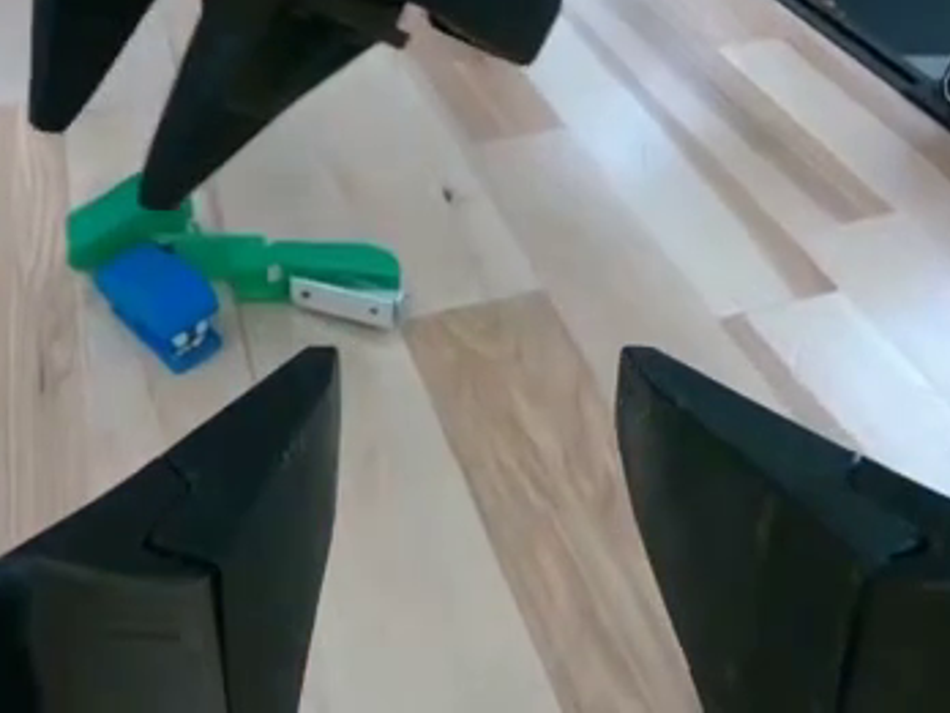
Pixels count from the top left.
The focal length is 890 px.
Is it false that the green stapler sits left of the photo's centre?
no

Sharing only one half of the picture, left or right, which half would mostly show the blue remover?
left

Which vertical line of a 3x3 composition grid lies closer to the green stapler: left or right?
left

